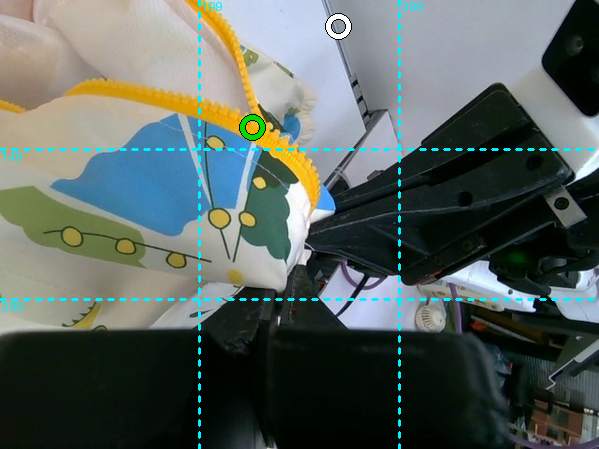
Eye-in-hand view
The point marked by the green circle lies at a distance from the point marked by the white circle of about 0.595m.
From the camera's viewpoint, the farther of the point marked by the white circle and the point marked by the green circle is the point marked by the white circle.
